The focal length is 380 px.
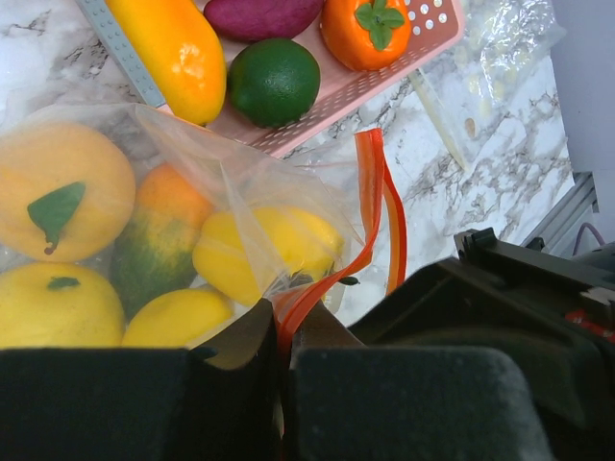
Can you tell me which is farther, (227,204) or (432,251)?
(432,251)

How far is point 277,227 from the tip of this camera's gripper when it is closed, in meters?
0.083

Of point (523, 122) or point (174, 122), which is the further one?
point (523, 122)

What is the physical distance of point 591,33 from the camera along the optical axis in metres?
0.592

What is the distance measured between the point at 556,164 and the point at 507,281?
63.5cm

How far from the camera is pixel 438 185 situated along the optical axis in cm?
49.2

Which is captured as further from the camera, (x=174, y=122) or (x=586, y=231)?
(x=586, y=231)

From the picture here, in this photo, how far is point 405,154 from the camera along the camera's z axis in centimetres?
45.3

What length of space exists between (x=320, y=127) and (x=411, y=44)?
6.45 inches

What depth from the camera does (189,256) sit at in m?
0.237

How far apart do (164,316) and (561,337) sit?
0.653ft

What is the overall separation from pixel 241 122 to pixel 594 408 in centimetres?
30.5

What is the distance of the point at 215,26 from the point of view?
29.0 cm

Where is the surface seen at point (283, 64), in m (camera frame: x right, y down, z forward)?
(-0.021, -0.130, 0.285)

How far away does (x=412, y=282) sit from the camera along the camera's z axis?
18.6 cm

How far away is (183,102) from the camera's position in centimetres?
25.8

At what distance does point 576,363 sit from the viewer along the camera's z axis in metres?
0.096

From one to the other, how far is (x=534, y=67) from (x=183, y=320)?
651 millimetres

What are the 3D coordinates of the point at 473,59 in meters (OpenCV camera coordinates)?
(0.220, -0.240, 0.506)

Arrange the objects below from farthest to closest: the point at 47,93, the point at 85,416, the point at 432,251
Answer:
the point at 432,251, the point at 47,93, the point at 85,416

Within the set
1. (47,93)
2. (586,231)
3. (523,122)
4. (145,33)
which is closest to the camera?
(145,33)

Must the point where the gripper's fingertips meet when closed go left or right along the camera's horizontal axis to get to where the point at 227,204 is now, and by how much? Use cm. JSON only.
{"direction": "left", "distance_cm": 4.6}

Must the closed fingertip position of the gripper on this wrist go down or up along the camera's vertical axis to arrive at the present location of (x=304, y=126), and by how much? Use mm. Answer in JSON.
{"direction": "up", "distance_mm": 106}

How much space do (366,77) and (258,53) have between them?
0.121 metres

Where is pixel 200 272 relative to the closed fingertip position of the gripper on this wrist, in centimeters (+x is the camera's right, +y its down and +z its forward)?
(-6.2, 0.4, 8.6)

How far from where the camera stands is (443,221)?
505mm

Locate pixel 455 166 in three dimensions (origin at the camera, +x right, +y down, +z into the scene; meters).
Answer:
(0.194, -0.093, 0.507)
